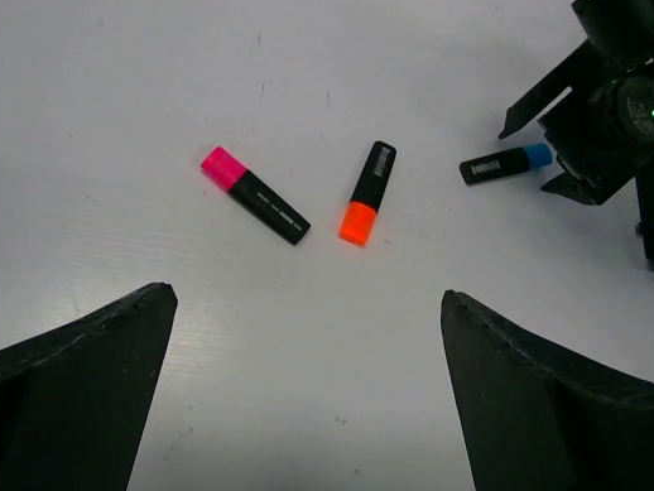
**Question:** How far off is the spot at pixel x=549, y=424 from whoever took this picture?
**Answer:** roughly 3.1 in

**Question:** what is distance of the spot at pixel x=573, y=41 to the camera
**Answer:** roughly 23.5 in

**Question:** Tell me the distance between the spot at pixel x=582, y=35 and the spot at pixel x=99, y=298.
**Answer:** roughly 24.2 in

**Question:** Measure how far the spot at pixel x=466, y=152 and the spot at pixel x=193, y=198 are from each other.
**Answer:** roughly 10.8 in

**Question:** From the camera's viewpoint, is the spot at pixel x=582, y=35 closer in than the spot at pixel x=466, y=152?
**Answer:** no

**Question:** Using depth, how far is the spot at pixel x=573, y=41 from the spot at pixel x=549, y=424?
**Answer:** roughly 25.4 in

